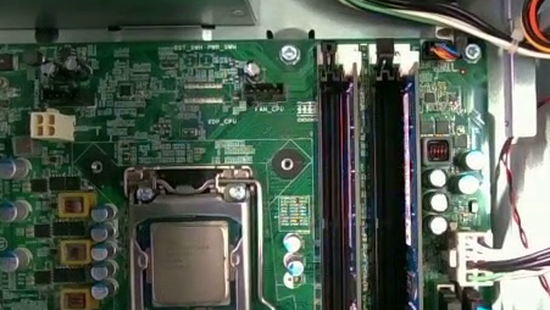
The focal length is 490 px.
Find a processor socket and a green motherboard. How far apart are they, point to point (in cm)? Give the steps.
Processor socket: at (189, 269), depth ≈ 18.4 cm
Green motherboard: at (125, 94), depth ≈ 18.9 cm
Offset in the image plane ≈ 7.3 cm
Depth offset = 18.9 − 18.4 = 0.5 cm
Straight-line distance = √(offset in the image plane² + depth offset²) = √(7.3² + 0.5²) = 7.3 cm
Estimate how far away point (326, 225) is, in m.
0.188
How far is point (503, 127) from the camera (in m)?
0.201
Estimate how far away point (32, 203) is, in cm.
18.9
